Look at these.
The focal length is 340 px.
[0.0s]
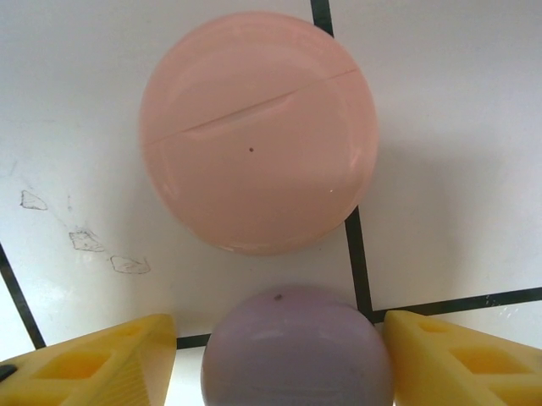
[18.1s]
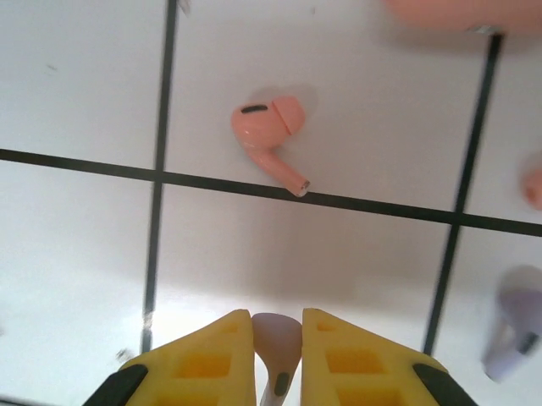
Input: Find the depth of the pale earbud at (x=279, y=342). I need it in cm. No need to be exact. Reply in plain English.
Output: Close to 9 cm.
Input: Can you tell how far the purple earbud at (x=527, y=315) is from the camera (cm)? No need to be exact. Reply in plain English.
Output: Maybe 10 cm.
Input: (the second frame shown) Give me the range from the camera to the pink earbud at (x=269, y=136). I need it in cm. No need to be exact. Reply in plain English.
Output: About 10 cm from the camera.
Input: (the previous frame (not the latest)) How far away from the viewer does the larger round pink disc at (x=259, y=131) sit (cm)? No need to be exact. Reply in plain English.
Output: Looks like 6 cm.
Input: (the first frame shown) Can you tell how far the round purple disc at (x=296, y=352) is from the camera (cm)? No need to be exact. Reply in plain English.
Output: Estimated at 7 cm.
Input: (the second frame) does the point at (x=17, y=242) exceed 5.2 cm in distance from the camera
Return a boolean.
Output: True
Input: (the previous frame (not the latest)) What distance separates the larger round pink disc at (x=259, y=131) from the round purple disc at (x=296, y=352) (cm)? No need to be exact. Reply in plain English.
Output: 5 cm or so.
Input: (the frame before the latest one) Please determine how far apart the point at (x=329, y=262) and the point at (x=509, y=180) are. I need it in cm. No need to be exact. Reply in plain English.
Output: About 5 cm, straight-line.
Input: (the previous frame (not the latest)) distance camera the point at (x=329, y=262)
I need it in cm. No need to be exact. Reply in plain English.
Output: Around 9 cm.
